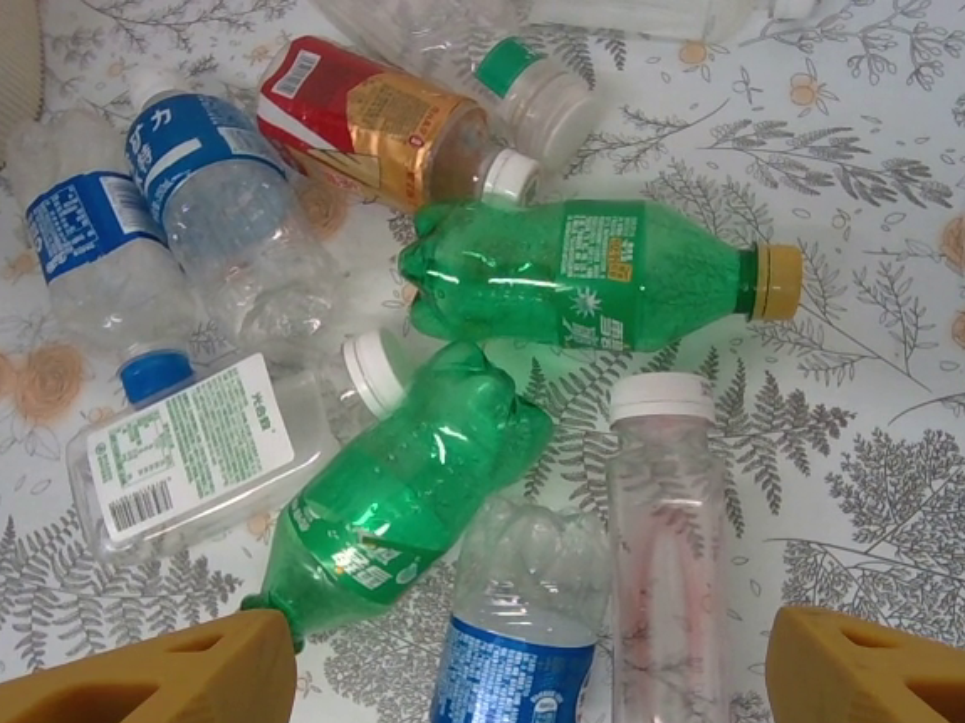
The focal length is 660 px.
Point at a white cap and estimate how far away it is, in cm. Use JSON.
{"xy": [653, 393], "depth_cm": 24.5}
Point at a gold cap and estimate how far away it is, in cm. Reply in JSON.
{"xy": [781, 260], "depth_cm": 25.3}
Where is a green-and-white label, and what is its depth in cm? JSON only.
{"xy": [213, 436], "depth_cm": 28.7}
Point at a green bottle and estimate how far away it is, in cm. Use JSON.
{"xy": [610, 275], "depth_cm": 24.9}
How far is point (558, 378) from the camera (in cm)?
30.6
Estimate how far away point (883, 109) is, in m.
0.305
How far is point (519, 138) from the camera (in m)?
0.297
